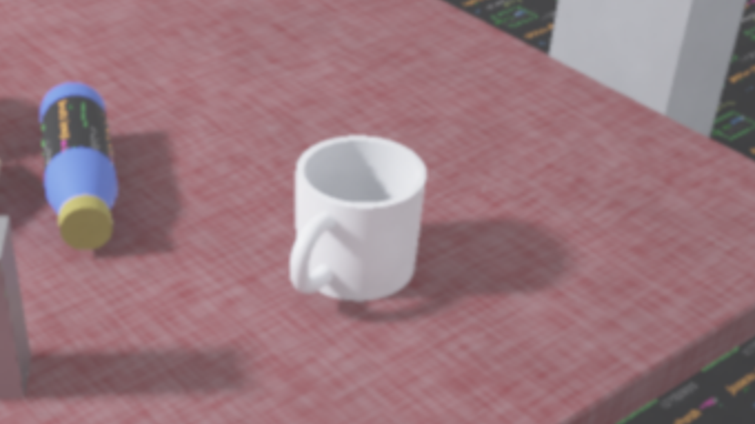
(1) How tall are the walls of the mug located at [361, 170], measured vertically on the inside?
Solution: 6.1 cm
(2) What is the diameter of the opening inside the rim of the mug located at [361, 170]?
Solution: 6.3 cm
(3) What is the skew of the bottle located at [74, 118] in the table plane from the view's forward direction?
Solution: 16°
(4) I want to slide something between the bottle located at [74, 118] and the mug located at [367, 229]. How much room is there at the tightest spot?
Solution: 10.6 cm
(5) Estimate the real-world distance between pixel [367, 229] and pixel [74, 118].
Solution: 21.4 cm
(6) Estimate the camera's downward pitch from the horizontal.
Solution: 35°
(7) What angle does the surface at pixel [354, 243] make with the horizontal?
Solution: 89°
